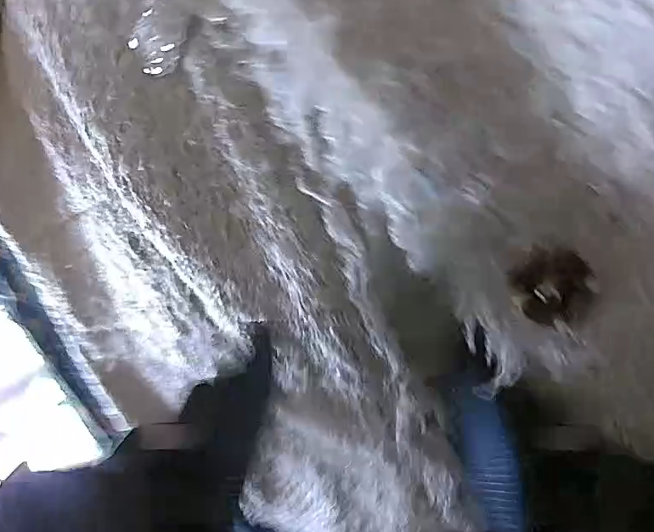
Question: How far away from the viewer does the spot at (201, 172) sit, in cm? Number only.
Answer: 12.2

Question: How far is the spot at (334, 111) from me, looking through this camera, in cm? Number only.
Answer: 9.2

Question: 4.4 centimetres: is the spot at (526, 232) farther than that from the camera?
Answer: Yes

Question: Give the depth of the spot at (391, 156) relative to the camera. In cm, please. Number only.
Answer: 8.9

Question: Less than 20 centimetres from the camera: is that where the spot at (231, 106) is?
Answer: Yes

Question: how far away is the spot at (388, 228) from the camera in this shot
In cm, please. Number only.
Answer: 9.9

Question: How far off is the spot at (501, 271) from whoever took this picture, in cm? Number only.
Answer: 8.8

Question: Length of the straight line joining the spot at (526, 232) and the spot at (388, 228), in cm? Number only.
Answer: 2.7

